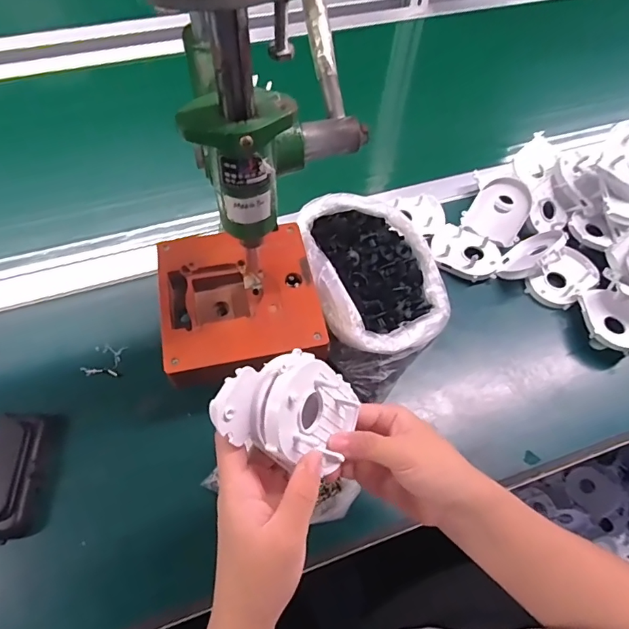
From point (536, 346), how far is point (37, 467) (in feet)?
1.69

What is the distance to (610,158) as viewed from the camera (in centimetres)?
53.3

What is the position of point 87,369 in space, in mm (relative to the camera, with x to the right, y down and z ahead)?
(-233, 56, 470)

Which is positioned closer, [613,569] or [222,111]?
[222,111]

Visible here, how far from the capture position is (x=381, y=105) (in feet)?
3.53

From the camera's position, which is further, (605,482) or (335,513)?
(605,482)

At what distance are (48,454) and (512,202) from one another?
0.58m

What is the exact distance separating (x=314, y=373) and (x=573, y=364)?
1.167 feet

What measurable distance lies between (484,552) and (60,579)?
0.35m

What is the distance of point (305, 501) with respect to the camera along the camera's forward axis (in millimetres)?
267

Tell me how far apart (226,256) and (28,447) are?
0.25 m

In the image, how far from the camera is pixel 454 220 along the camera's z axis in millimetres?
576

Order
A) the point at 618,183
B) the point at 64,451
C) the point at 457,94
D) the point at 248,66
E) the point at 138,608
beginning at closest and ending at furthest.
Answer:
the point at 248,66, the point at 138,608, the point at 64,451, the point at 618,183, the point at 457,94

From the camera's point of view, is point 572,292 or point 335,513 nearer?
point 335,513

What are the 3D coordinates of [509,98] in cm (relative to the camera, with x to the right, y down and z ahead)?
(45.8, -50.9, 107.5)

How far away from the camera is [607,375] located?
50.3 centimetres

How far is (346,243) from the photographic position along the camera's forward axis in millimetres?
536

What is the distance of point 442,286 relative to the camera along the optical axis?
1.723 feet

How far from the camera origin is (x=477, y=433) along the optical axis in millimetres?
456

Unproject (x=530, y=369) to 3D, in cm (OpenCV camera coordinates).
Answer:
(23.1, 5.8, 48.9)

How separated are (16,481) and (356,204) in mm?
431

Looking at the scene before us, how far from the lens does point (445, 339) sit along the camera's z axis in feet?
1.64

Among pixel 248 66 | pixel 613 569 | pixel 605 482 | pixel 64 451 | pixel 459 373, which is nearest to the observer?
pixel 248 66
